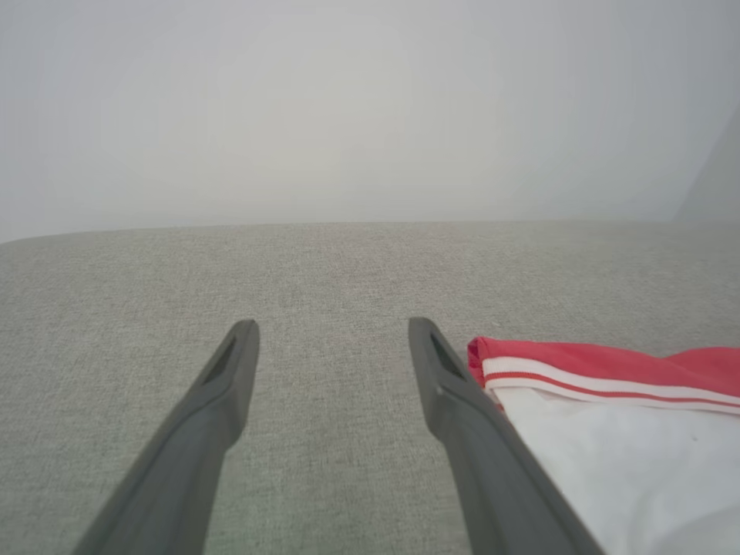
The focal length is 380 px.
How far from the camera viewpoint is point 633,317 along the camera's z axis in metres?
0.270

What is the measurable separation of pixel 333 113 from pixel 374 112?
5.5 cm

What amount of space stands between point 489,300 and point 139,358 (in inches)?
9.01

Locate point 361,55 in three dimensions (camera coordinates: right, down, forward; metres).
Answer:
(-0.010, -0.273, 0.452)

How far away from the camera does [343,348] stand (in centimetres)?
22.7

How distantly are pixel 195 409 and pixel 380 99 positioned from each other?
493mm

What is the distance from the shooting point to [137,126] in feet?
1.449

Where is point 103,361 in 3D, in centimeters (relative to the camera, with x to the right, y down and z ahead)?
(-15.7, 5.0, 20.9)

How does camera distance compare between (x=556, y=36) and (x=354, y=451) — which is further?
(x=556, y=36)

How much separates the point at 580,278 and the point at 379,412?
0.670 feet

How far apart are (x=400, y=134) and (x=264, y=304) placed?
1.176 feet

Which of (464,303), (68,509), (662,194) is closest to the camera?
(68,509)

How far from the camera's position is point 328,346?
0.747 feet

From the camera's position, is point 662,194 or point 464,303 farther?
point 662,194

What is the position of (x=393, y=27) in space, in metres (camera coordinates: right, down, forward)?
(0.028, -0.300, 0.441)

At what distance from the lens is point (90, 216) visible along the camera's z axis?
1.606 feet

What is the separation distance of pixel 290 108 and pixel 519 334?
390mm

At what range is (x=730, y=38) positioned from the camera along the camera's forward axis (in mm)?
531

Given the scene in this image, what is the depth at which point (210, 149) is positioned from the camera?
47.7cm

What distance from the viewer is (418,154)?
1.778ft

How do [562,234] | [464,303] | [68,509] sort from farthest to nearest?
[562,234], [464,303], [68,509]

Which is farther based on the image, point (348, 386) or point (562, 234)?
point (562, 234)

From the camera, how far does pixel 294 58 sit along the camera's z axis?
1.436 feet
